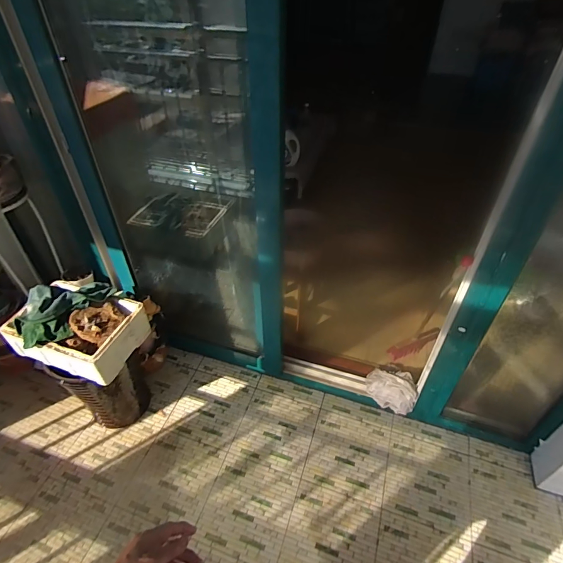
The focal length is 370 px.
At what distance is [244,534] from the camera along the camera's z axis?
4.211 feet

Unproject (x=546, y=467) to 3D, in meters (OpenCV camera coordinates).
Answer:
(0.967, 0.680, 1.359)

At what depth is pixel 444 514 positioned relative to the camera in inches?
52.52

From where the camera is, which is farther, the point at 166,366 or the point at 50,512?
the point at 166,366

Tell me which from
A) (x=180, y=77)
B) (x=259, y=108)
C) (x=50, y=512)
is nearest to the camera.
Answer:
(x=259, y=108)

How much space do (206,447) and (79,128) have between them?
4.124 feet

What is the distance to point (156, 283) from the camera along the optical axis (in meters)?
1.589

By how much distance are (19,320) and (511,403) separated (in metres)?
1.871

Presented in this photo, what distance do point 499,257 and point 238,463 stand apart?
1174 millimetres

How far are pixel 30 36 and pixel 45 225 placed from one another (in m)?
0.799

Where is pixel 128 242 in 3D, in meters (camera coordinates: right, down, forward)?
(-0.734, -0.190, 1.763)

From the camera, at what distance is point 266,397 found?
1.652m

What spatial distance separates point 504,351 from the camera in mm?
1851

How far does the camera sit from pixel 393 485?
1394 mm

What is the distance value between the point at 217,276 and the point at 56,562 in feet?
4.517

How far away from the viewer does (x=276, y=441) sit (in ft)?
4.987

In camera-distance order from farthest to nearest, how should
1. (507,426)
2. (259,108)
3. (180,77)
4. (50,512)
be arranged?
(180,77), (507,426), (50,512), (259,108)

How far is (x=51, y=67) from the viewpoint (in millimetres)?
1052

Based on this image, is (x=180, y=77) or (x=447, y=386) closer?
(x=447, y=386)

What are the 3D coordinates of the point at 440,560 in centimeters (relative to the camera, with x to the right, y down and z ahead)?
(52.6, 92.2, 123.6)

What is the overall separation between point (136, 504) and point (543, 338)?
1.837m

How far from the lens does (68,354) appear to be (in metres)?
1.158

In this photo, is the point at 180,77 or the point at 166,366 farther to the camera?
the point at 180,77
